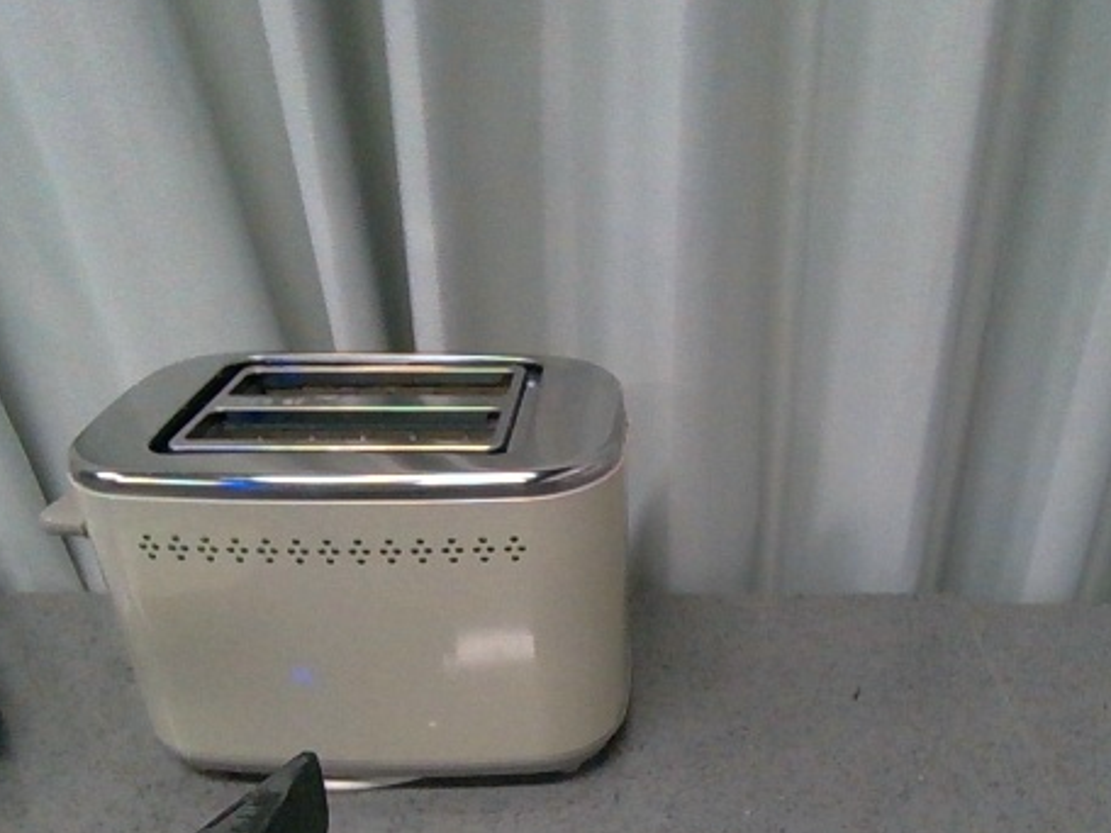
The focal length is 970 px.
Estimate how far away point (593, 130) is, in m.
0.546
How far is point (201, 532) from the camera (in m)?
0.415
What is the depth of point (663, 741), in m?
0.533
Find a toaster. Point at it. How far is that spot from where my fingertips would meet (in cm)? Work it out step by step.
Where the fingertips would meet: at (700, 781), depth ≈ 10.0 cm
Toaster: at (361, 551), depth ≈ 41.8 cm
Forward = object depth - fingertip depth = 41.8 - 10.0 = 31.8 cm
Right of the fingertips ≈ -12.1 cm
Down from the fingertips ≈ -2.7 cm
Distance = √(forward² + right² + down²) = √(31.8² + (-12.1)² + (-2.7)²) = 34.1 cm
